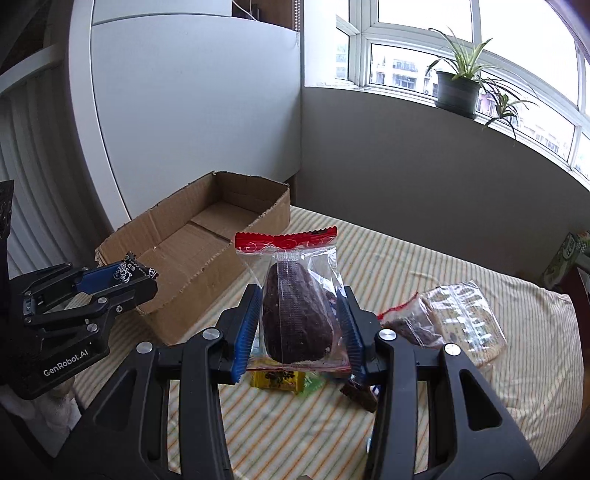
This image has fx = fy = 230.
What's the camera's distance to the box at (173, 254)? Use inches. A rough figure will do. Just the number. 12
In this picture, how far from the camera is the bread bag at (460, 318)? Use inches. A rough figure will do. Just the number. 7
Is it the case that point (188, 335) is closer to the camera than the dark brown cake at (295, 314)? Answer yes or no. No
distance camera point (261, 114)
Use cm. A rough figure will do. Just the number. 54
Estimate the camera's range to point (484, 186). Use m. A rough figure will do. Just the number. 0.51
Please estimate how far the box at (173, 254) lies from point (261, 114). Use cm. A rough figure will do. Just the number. 43
